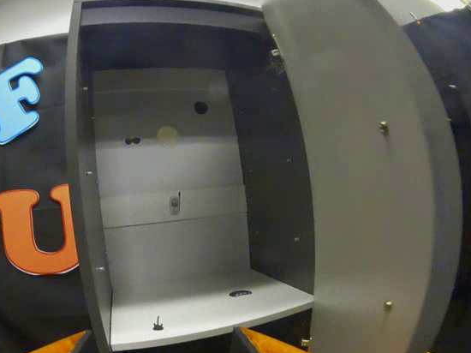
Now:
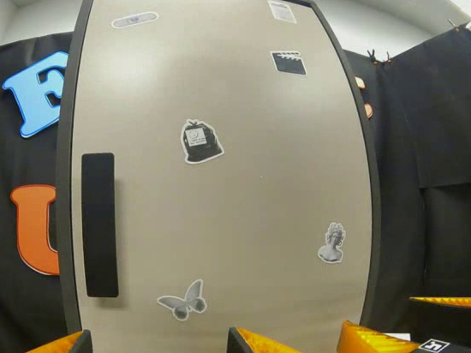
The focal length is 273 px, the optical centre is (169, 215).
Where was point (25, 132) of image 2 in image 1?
[0, 139]
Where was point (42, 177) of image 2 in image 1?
[23, 182]
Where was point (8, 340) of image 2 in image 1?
[8, 344]
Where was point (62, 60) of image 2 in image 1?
[34, 66]
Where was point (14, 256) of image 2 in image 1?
[2, 261]
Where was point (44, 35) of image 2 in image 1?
[12, 41]
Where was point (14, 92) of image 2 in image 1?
out of view
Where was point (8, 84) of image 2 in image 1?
out of view
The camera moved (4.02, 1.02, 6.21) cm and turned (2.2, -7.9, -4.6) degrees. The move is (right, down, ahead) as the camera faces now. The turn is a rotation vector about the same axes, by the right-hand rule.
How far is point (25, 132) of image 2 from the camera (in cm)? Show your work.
Match in image 1: (0, 139)
Lens distortion: too large to triangulate
Depth by eye: about 71.3 cm
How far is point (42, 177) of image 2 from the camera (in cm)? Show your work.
Match in image 1: (23, 182)
Lens distortion: too large to triangulate
Depth by eye: about 71.1 cm
